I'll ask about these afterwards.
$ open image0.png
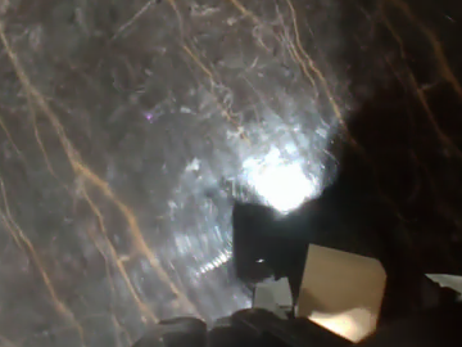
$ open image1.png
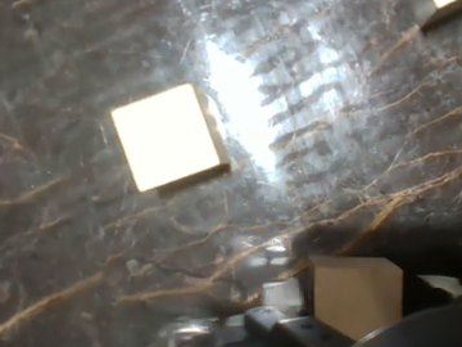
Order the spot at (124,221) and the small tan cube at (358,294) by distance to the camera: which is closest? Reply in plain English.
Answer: I'd say the small tan cube at (358,294).
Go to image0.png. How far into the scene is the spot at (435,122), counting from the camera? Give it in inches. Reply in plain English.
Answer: It's roughly 9.2 inches from the lens.
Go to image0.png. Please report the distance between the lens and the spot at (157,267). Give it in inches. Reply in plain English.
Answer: Maybe 10.0 inches.
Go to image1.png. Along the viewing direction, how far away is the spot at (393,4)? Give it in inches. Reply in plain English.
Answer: Looks like 8.7 inches.
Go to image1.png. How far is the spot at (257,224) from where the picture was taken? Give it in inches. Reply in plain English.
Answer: Roughly 8.9 inches.
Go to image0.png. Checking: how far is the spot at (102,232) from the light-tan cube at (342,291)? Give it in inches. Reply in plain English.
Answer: Looks like 4.2 inches.
